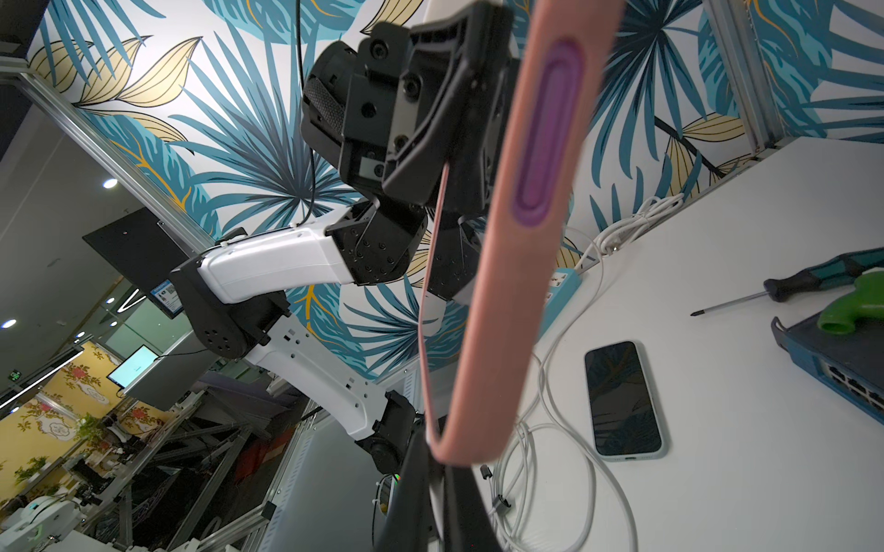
Measured along its longest side, the phone seen at 627,434 is about 14.5 cm.
Measured in 3D, the distance from the screwdriver seen at 778,288 to the phone seen at 627,434 is 22.7 cm.
The camera depth at the phone seen at 627,434 is 36.0 cm.
